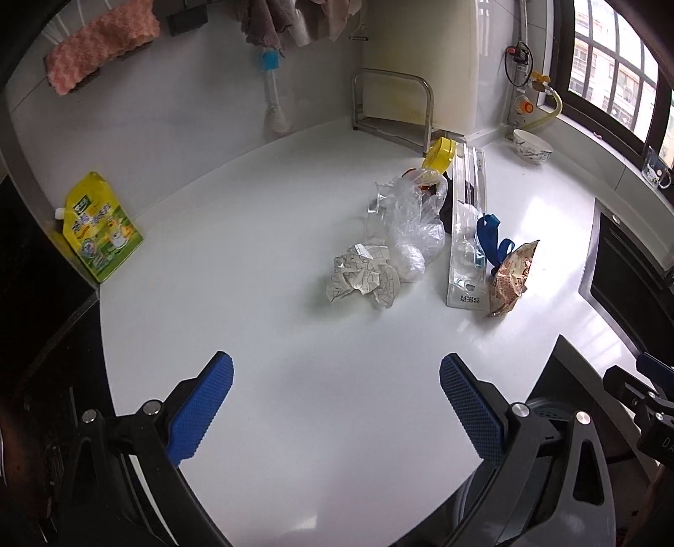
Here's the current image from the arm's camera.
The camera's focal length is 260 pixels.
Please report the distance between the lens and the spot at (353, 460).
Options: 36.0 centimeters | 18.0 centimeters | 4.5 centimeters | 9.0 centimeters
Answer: 18.0 centimeters
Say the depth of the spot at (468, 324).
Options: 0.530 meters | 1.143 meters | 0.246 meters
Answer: 0.246 meters
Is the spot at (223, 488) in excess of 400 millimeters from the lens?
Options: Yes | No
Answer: No
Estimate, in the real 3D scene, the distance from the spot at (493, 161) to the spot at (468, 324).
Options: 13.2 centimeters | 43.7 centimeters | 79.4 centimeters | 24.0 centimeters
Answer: 43.7 centimeters
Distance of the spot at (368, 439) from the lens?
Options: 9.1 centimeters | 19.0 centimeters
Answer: 19.0 centimeters
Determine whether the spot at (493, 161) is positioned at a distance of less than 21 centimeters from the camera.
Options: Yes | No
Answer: No
